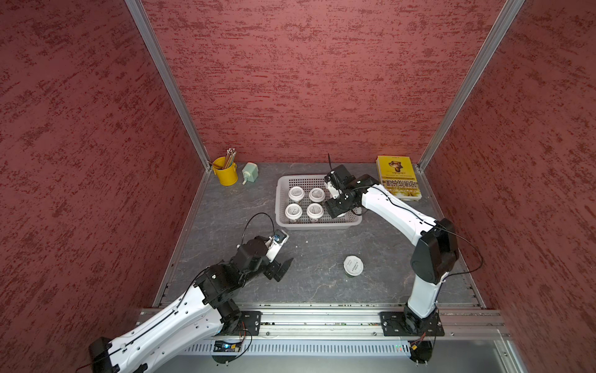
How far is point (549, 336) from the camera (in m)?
0.622
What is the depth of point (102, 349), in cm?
42.4
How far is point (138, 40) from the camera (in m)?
0.756
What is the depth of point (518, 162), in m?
0.712
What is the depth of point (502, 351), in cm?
72.3
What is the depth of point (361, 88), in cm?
93.6
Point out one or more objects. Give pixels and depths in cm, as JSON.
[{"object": "yogurt cup bottom right green", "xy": [353, 265], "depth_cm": 82.3}, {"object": "yellow pencil cup", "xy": [228, 176], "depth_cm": 110.5}, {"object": "pencils bunch", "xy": [230, 154], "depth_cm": 104.2}, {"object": "aluminium base rail", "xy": [322, 321], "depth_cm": 76.8}]
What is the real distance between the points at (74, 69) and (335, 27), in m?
0.742
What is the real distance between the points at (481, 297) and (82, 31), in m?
1.507
